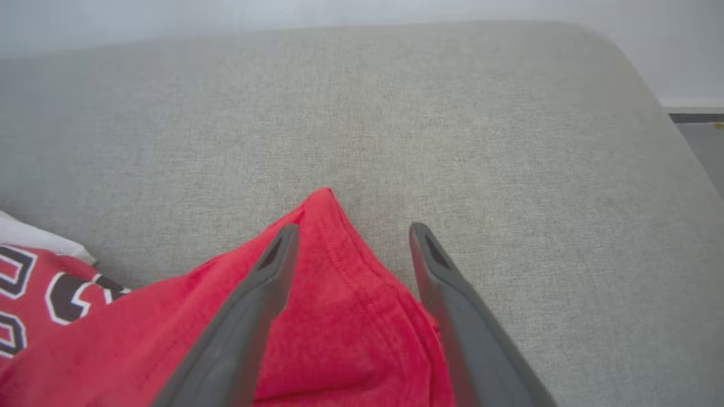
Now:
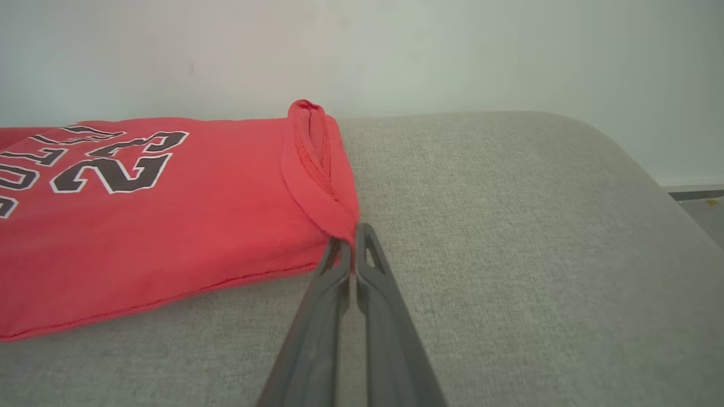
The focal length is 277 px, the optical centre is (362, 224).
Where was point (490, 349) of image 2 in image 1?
[499, 182]
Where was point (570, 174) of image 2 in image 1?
[576, 77]
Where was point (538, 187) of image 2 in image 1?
[548, 85]
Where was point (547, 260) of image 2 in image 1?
[546, 134]
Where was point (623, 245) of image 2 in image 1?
[603, 129]
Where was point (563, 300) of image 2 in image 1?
[551, 158]
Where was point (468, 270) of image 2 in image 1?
[489, 138]
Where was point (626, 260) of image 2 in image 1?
[603, 138]
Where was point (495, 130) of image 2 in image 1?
[520, 38]
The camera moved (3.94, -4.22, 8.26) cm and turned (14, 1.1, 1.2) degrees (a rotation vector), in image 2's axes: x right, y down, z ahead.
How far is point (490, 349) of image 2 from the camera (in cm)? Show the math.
In image 1: (499, 182)
Lens distortion: small
Corrected for the turn = (499, 182) rotated by (-14, -1.1, -1.2) degrees = (491, 247)
Disparity in y = 247 - 349 = -102 px
Pixels from centre = 247 - 224 = 23 px
Depth = (focal length * move down - pixels from centre * move ahead) / disparity = (277 * (-4.22) - 23 * 8.26) / (-102) = (-1168.94 - 189.98) / (-102) = -1358.92 / (-102) = 13.3 cm
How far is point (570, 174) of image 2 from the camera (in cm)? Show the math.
In image 1: (576, 77)
Lens distortion: too large to triangulate
Depth by eye ≈ 21.8 cm
